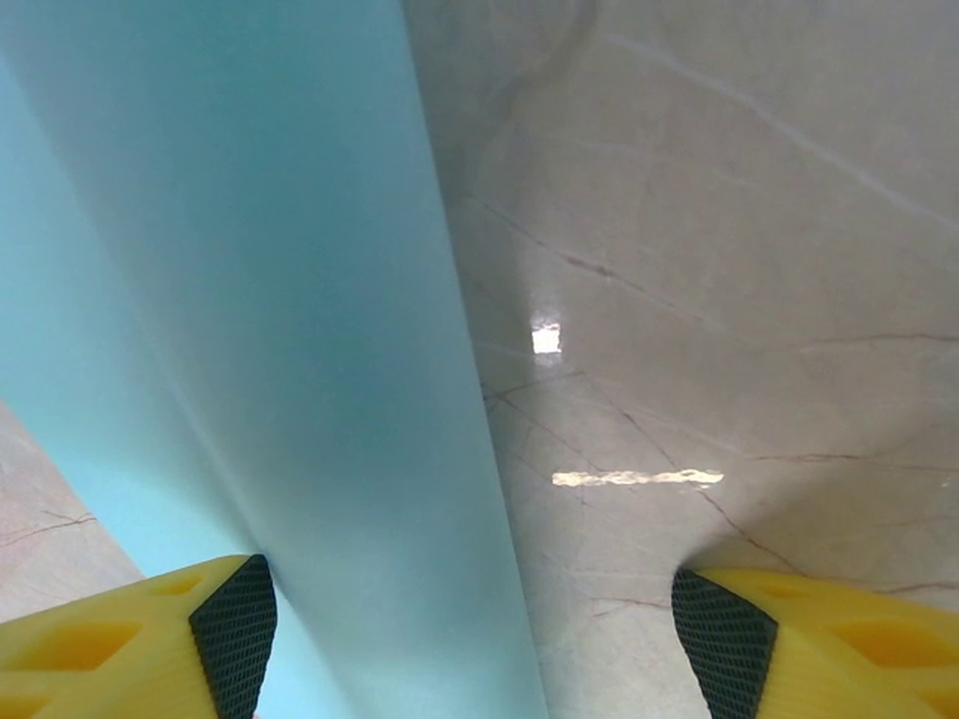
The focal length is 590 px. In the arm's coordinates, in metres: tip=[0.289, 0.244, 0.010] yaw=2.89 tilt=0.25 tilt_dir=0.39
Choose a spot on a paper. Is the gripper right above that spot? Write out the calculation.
Paper: pixel (286, 301)
Spot straight below the gripper: (481, 583)
Gap right in the image ≈ -0.022 m
Gap up in the image ≈ 0.049 m
Image right, in the arm's axes = (cos(yaw), sin(yaw)) = (cos(2.89), sin(2.89)) = (-0.969, 0.249)
Image up, in the arm's axes = (-sin(yaw), cos(yaw)) = (-0.249, -0.969)
Move = gap right × image right + gap up × image up = -0.022 × (-0.969, 0.249) + 0.049 × (-0.249, -0.969) = (0.009, -0.053) m
Goal = tip + move = (0.289, 0.244) + (0.009, -0.053) = (0.298, 0.191) m
Distance to move = √(0.009² + (-0.053)²) = 0.054 m
Lined up (within 0.02 m)? 0.054 ≥ 0.02, so no
